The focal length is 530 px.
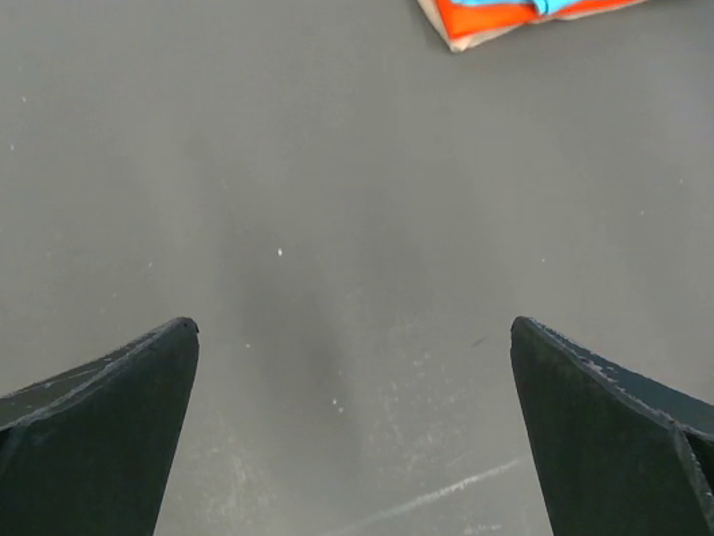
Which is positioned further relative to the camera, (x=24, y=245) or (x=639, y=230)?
(x=639, y=230)

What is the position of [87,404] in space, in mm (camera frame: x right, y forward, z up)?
(-46, 90, -23)

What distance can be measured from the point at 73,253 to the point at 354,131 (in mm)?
165

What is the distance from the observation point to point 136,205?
11.13 inches

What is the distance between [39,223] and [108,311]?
0.195ft

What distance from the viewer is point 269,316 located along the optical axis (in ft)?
0.919

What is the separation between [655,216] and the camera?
316 millimetres

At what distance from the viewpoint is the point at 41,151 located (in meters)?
0.282

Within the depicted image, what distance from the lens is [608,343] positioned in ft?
0.978

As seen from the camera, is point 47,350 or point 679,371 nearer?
point 47,350

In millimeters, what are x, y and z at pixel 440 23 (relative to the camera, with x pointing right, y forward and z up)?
(50, 310, 145)

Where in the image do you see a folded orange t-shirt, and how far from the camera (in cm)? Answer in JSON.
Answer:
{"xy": [487, 15], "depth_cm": 29.4}

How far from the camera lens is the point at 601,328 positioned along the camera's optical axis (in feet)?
0.981

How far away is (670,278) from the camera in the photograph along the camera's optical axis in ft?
1.015

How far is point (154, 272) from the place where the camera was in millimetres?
278

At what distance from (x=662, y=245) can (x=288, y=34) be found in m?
0.257

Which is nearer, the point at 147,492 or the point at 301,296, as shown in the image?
the point at 147,492

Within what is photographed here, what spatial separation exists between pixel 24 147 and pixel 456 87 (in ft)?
0.804
